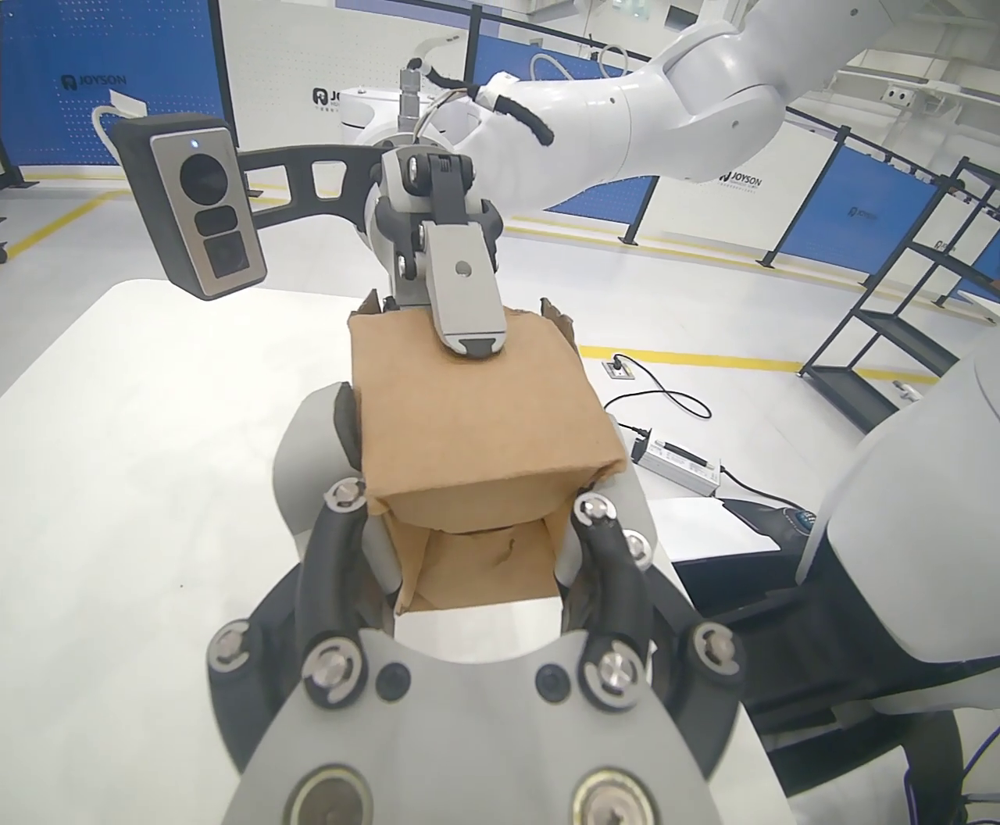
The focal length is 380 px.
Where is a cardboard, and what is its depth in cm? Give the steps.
Position in the image: (477, 456)
Opposite edges: (363, 464), (618, 438)
Size in pixels = √((618 − 363)² + (464 − 438)²) = 256 px
True size ≈ 6.5 cm
Depth = focal length × true size / size in pixels = 380 × 6.5 / 256 = 9.6 cm
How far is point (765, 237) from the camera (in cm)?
317.9
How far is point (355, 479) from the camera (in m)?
0.09
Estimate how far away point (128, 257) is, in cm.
166.0
